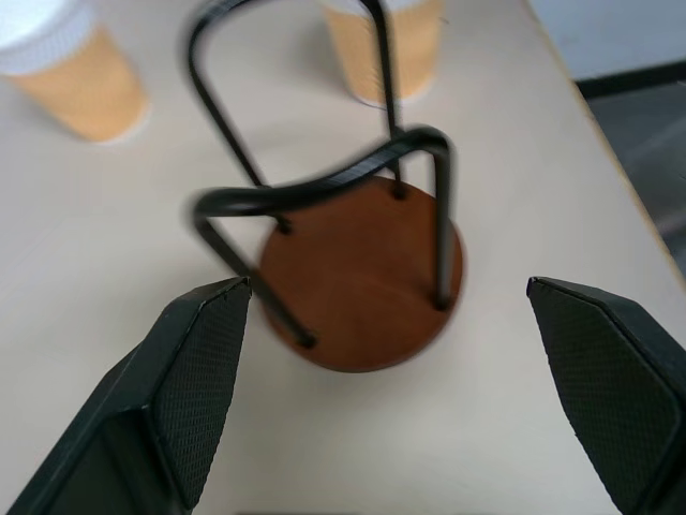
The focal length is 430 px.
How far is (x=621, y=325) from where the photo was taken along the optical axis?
0.071 meters

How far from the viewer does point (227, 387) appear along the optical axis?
3.40 inches

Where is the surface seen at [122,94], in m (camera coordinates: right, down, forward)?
(-0.152, -0.113, 0.287)

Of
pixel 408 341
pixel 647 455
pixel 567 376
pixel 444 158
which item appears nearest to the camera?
pixel 647 455

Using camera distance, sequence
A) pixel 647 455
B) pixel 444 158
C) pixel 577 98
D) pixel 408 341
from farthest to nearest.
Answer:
1. pixel 577 98
2. pixel 408 341
3. pixel 444 158
4. pixel 647 455

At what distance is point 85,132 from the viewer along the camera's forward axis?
305 mm

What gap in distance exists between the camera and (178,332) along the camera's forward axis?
70 millimetres

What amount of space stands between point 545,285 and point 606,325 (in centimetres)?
2.3

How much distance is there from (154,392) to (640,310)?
0.081m

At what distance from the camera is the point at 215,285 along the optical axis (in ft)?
0.301

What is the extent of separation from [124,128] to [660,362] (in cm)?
34.0

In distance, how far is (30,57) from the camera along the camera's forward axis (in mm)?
240

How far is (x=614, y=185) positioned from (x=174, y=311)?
24.7 centimetres

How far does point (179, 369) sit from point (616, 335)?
2.84 inches

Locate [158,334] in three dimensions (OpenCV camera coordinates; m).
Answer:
(-0.031, 0.012, 0.070)

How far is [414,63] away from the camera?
24.4cm

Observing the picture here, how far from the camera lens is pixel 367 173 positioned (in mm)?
96

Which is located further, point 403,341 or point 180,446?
point 403,341

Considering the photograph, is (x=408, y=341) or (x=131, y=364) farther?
(x=408, y=341)

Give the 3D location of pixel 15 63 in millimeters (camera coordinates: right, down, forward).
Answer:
(-189, -113, 241)

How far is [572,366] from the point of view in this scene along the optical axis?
3.34 inches

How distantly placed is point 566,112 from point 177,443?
0.928 ft

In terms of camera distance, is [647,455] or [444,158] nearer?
[647,455]
